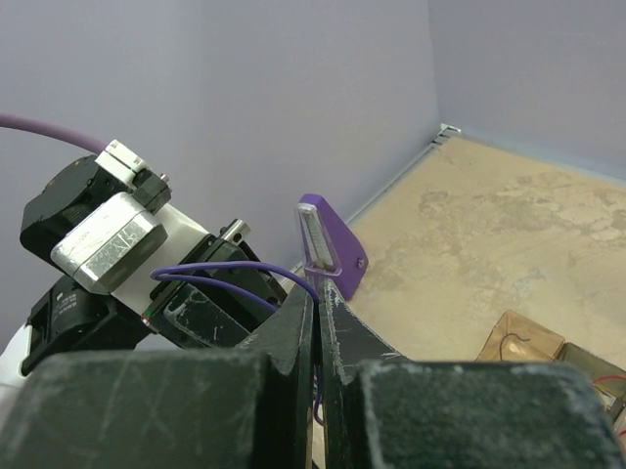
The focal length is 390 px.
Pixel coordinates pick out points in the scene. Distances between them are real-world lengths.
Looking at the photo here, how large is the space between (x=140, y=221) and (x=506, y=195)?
73.7 centimetres

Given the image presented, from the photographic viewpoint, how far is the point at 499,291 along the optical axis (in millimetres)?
634

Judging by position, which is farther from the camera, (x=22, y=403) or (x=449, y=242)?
(x=449, y=242)

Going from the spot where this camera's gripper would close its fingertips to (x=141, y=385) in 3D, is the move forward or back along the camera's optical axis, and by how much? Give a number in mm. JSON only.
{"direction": "back", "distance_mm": 118}

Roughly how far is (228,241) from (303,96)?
0.540 meters

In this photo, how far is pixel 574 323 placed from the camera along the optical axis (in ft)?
1.846

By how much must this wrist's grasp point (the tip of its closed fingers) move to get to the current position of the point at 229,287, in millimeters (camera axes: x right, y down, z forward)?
(-48, 8, 61)

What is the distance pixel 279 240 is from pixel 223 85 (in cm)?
32.9

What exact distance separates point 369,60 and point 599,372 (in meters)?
0.641

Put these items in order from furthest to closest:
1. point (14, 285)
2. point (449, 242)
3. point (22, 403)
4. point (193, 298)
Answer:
point (449, 242), point (14, 285), point (193, 298), point (22, 403)

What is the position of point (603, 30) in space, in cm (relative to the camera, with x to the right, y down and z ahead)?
(43.9, -32.5, 59.0)

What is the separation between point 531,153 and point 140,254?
2.752ft

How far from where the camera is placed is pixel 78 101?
0.492 m

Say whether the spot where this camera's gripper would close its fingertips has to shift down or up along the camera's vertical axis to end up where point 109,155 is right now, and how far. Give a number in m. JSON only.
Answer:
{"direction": "up", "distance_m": 0.059}

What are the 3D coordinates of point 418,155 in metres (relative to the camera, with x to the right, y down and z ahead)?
(0.238, -0.207, 0.941)

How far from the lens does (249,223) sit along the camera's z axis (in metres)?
0.745

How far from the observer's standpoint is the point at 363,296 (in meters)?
0.715

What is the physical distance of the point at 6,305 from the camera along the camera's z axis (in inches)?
21.76

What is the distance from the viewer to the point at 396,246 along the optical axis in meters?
0.765

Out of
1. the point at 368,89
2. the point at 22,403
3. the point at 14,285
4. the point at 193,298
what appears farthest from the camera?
the point at 368,89

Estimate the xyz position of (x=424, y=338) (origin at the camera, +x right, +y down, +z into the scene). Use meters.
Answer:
(0.169, 0.160, 0.624)

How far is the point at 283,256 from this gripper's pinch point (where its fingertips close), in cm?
69.1

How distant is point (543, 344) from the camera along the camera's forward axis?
1.746 ft

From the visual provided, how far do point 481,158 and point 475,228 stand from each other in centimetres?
20.3

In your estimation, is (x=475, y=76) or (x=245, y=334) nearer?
(x=245, y=334)

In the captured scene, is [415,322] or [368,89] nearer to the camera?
[415,322]

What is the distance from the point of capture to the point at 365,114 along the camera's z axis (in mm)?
808
